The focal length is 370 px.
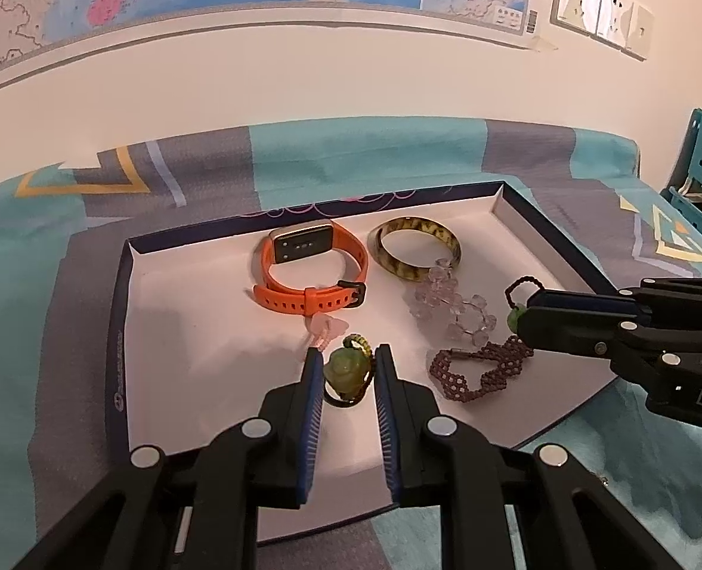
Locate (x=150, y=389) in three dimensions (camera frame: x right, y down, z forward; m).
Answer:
(-0.104, 0.056, 0.165)

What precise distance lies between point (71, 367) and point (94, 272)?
0.08m

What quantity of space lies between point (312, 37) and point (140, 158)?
0.600ft

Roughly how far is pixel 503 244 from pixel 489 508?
249 mm

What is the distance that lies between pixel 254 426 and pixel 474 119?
389mm

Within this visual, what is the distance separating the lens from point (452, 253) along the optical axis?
257mm

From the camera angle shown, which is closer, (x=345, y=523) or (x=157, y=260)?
(x=345, y=523)

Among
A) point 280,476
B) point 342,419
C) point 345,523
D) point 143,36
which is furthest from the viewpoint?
point 143,36

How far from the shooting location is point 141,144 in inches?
10.48

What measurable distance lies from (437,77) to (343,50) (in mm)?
105

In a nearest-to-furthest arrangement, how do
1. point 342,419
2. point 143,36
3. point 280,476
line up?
point 280,476
point 342,419
point 143,36

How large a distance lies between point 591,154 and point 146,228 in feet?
1.87

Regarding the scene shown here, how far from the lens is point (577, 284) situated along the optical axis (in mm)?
234

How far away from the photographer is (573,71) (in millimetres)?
354

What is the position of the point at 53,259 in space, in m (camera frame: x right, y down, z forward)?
(-0.239, -0.017, 0.223)

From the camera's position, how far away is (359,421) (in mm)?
168

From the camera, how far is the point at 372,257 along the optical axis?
24.9 cm

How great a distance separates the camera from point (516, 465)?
73mm

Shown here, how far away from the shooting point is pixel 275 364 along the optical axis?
186mm

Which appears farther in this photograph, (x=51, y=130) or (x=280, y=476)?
(x=51, y=130)

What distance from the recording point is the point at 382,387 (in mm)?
98

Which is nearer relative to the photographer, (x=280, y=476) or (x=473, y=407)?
(x=280, y=476)

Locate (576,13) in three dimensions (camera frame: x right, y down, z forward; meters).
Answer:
(0.278, -0.324, 0.289)
